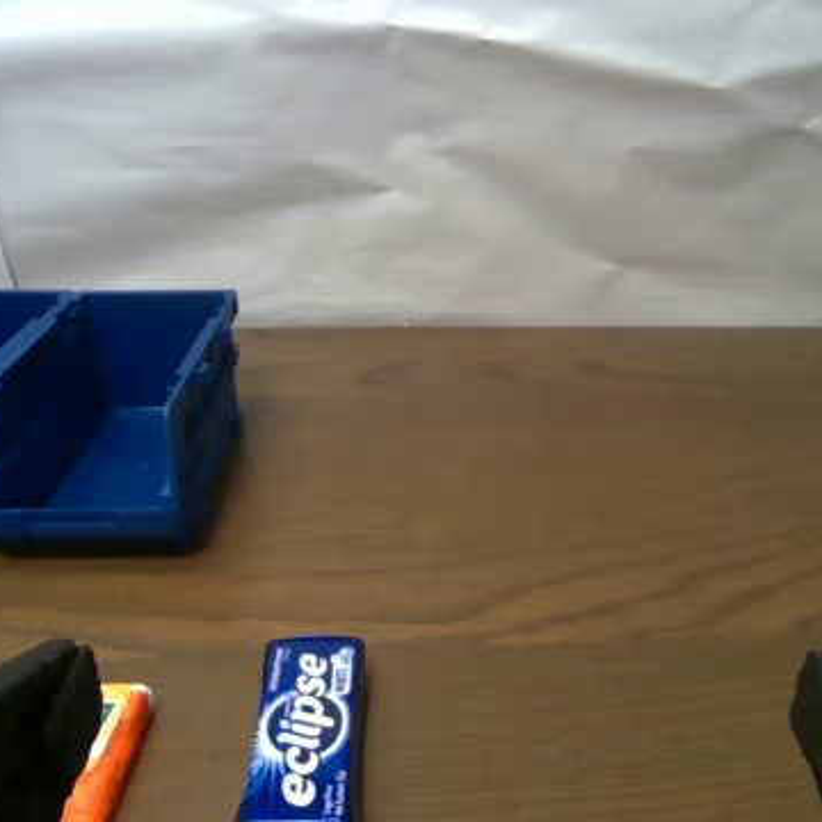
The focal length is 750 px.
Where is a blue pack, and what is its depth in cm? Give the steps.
Location: (309, 718)
Opposite edges: (256, 726), (358, 733)
Apparent size = √((358 − 256)² + (733 − 726)²) = 102 px
Actual size ≈ 3.6 cm
Distance from the camera = focal length × actual size / apparent size = 750 × 3.6 / 102 = 26.5 cm
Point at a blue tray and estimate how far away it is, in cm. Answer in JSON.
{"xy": [10, 412], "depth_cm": 36.6}
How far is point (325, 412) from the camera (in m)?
0.498
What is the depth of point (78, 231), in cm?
55.3
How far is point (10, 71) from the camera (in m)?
0.495
